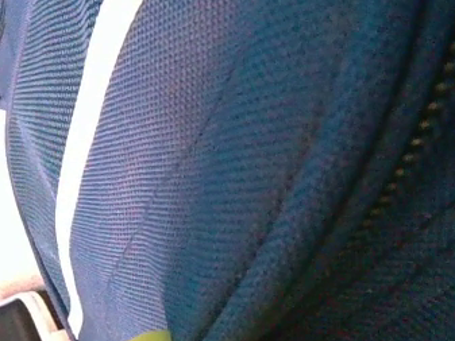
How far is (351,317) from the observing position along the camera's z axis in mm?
66

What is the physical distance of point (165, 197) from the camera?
0.266 feet

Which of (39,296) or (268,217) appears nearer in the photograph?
(268,217)

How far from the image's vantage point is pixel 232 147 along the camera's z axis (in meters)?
0.07

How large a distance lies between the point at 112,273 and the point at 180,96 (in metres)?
0.04

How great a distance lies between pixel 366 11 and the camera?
5.0 cm

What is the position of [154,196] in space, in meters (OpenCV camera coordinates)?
(-0.012, 0.004, 0.084)

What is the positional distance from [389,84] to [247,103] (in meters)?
0.02

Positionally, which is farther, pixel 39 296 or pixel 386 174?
pixel 39 296

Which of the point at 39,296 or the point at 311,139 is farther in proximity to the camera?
the point at 39,296

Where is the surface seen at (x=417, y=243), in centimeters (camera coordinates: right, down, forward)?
(2.1, 0.8, 6.0)

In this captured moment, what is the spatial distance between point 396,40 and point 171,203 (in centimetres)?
4.1

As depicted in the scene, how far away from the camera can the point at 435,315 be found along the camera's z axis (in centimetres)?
6.3

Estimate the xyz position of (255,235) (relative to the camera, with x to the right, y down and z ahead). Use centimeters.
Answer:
(0.3, 0.7, 6.1)

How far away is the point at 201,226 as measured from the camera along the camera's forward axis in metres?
0.07

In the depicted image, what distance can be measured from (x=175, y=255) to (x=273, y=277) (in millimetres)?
22

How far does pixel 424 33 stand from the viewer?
0.167ft

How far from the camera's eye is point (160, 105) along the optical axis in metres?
0.08

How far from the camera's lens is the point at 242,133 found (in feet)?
0.21

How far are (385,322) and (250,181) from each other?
0.02 m
